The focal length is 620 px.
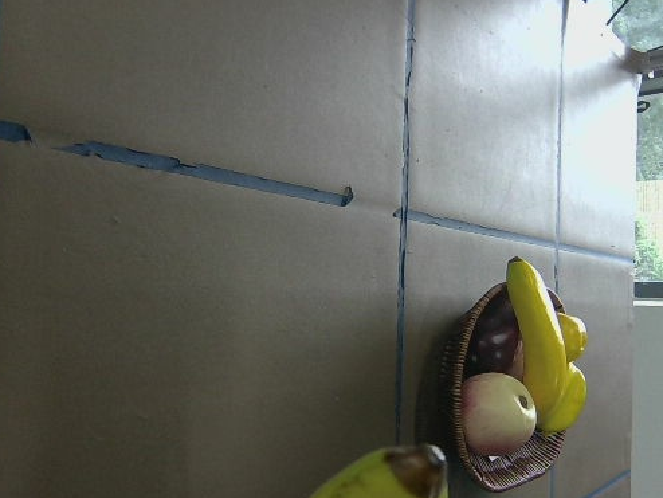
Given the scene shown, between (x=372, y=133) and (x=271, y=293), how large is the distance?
19.4 cm

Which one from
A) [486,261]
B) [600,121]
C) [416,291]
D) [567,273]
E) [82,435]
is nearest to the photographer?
[82,435]

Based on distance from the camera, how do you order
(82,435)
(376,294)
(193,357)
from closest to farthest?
(82,435), (193,357), (376,294)

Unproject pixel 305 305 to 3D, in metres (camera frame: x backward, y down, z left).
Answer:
(-0.508, 0.046, 0.021)

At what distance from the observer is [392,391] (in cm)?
59.9

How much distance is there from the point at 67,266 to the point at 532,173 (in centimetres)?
66.8

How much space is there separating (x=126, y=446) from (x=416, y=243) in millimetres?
357

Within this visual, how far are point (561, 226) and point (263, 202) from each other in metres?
0.606

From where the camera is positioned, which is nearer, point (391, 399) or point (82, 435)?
point (82, 435)

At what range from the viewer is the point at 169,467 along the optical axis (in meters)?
0.403

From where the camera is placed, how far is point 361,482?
0.150 meters

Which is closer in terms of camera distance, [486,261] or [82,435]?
[82,435]

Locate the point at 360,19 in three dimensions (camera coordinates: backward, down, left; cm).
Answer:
(-57.3, -20.8, -2.6)

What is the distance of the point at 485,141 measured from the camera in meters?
0.757

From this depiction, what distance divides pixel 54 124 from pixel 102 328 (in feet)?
0.398

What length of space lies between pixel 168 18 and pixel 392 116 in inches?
10.18

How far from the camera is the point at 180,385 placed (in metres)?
0.412

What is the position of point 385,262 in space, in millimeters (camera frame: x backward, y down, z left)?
(-595, 13, -51)

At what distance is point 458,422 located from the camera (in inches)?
24.05

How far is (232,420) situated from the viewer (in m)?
0.446

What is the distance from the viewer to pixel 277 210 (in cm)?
48.6

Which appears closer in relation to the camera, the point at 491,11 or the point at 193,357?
the point at 193,357

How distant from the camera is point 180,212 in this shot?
416mm
